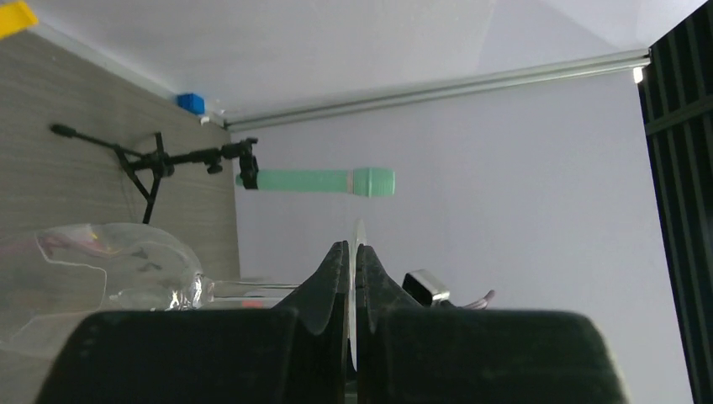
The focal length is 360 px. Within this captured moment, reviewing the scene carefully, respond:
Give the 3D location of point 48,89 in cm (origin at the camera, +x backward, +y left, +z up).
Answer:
(-44.3, 38.0, 13.9)

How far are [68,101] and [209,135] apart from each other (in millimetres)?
331

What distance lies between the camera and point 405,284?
0.364m

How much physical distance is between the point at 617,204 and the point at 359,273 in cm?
86.0

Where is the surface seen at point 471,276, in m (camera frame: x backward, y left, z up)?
(-0.803, -0.254, -0.163)

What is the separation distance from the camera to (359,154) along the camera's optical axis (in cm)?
85.9

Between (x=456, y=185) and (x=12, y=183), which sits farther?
(x=456, y=185)

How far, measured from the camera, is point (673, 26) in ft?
2.177

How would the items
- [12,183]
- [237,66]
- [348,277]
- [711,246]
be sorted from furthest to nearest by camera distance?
[711,246] → [237,66] → [12,183] → [348,277]

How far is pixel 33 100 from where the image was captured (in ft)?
1.387

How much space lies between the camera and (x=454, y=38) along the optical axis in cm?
62.7

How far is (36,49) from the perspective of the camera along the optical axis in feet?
1.426

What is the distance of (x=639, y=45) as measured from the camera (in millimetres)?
722

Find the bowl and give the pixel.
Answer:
(101, 270)

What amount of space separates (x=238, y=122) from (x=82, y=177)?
45.3 centimetres

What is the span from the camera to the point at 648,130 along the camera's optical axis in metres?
2.382

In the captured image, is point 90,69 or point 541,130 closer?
point 90,69

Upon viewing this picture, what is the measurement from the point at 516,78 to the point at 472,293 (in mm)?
481
